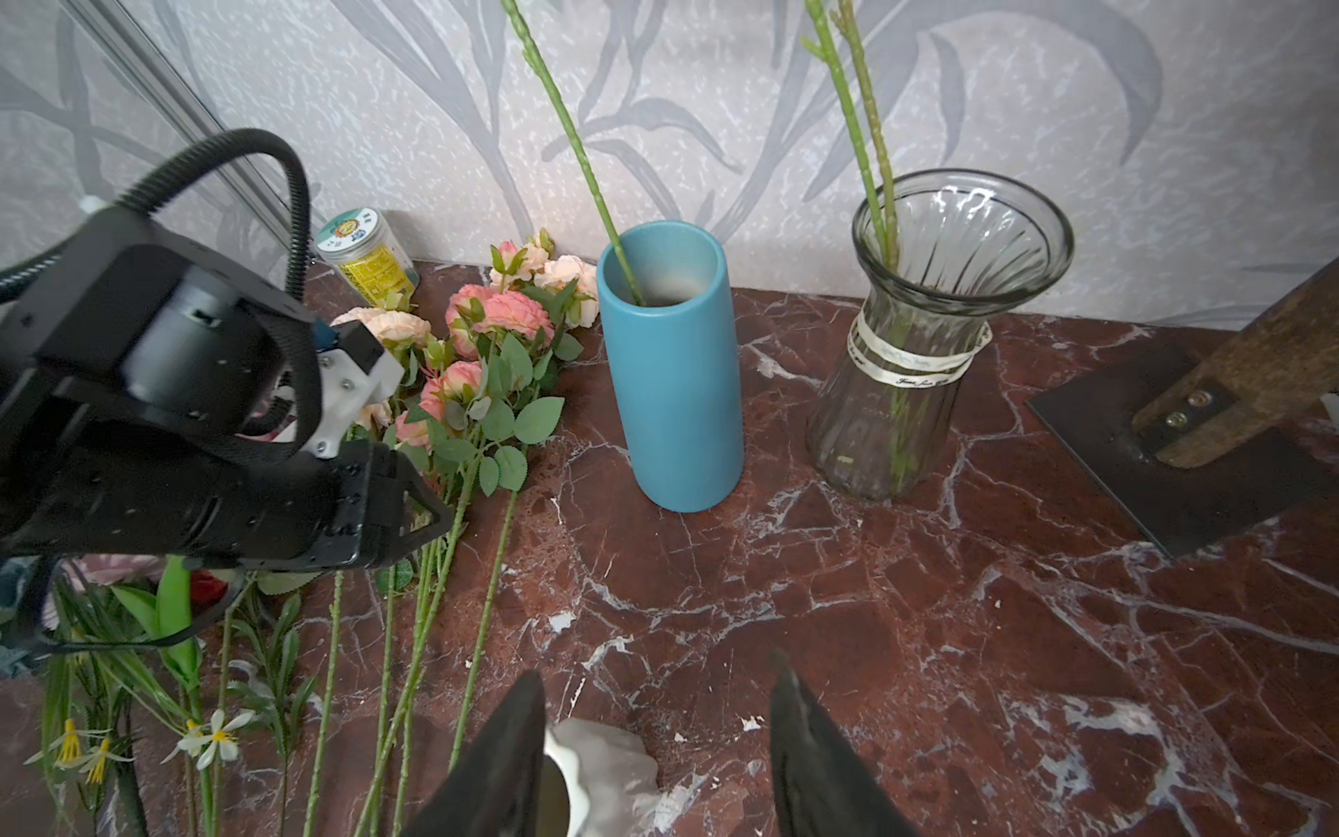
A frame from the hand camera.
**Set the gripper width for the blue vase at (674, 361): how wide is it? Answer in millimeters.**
Maybe 77 mm.

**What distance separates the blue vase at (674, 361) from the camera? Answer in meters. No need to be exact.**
About 0.26 m.

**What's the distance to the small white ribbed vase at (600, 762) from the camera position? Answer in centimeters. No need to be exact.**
That's 20 cm.

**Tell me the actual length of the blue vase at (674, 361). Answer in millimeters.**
Estimated 214 mm.

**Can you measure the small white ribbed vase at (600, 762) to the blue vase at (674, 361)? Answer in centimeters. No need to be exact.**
Around 18 cm, point to point.

